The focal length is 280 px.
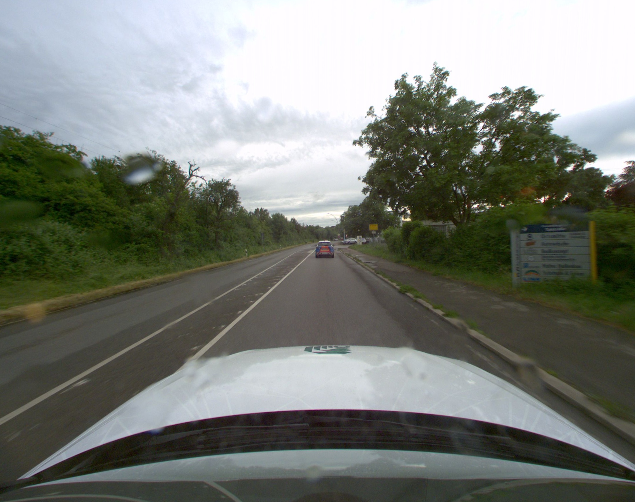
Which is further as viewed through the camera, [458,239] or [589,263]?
[458,239]

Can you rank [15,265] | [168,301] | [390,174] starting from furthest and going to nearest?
1. [390,174]
2. [15,265]
3. [168,301]

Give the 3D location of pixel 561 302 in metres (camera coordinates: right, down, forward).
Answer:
(4.84, 1.00, 5.48)

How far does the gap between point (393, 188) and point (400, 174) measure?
1.14 meters

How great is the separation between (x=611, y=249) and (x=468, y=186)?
22.2 ft

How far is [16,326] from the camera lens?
21.2 ft

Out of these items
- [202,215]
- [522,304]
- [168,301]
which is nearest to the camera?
[522,304]

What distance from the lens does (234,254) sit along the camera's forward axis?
3255 cm

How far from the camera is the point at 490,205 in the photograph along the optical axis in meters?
12.0

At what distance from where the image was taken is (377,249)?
27.5 m

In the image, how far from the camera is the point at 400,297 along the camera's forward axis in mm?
7601

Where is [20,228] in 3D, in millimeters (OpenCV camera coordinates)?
(-11369, -884, 10956)

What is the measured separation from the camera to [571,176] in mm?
30841

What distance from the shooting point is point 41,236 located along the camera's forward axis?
11.7 metres

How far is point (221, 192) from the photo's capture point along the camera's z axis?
90.4ft

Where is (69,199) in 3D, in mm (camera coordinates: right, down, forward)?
(-13741, -2828, 15738)

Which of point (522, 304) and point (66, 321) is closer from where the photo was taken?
point (522, 304)

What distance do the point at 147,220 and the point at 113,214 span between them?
183 inches

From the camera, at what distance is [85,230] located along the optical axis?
1472 centimetres

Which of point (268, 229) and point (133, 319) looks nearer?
point (133, 319)

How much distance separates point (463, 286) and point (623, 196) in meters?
43.6

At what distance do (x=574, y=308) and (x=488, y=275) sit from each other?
4.16 metres

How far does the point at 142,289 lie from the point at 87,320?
499 centimetres
